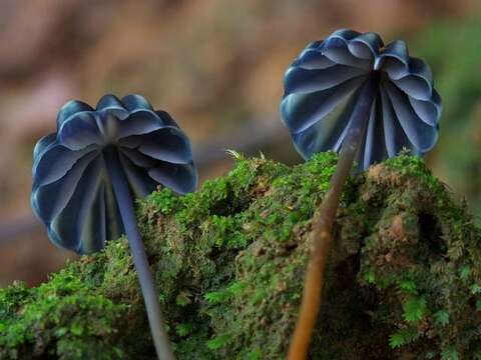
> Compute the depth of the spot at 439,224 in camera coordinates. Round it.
10 cm
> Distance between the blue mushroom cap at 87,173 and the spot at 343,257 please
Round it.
3 cm
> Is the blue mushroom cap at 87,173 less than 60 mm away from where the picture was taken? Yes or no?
no
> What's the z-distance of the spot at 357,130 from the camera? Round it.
11 cm
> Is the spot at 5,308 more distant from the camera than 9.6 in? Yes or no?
no
